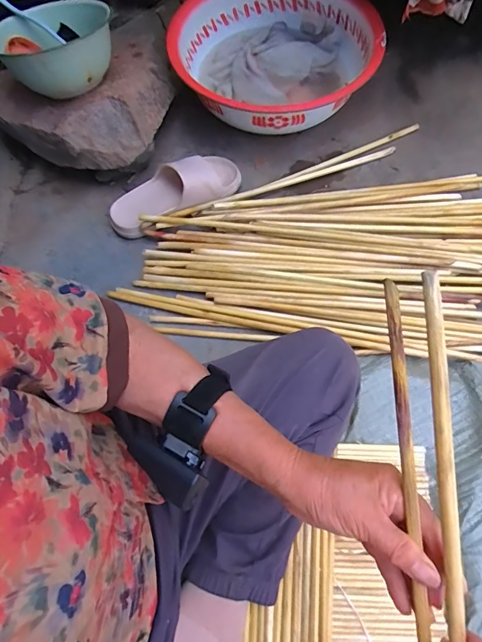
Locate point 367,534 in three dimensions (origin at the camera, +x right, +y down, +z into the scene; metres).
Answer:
(0.086, 0.146, 0.273)

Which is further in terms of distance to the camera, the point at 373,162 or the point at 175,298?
the point at 373,162

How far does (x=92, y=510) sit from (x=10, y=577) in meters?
0.068

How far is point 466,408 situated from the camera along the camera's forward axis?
568 mm

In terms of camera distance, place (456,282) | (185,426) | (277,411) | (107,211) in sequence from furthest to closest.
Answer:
(107,211)
(456,282)
(277,411)
(185,426)

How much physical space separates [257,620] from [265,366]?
11.92 inches

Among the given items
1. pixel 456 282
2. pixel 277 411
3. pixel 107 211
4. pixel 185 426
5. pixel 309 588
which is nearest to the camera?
pixel 185 426

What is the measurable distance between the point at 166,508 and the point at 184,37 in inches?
33.55

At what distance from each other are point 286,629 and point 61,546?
388mm

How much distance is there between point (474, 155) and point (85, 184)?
76.4 centimetres

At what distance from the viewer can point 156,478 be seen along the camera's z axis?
0.329m

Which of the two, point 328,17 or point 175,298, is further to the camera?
point 328,17

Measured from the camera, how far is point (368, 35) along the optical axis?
78.0 centimetres

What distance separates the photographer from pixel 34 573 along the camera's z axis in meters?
0.201

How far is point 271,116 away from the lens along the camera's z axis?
0.706m

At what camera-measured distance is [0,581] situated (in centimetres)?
18.5

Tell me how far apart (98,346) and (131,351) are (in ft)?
0.088

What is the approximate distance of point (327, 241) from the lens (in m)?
0.675

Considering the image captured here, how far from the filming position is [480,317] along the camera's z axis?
0.613 m

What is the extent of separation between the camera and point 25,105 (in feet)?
2.363

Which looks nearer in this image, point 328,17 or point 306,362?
point 306,362

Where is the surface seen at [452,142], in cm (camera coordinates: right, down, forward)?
(42.0, -35.5, 78.7)

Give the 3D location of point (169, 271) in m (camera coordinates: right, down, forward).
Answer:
(-0.120, -0.084, 0.676)
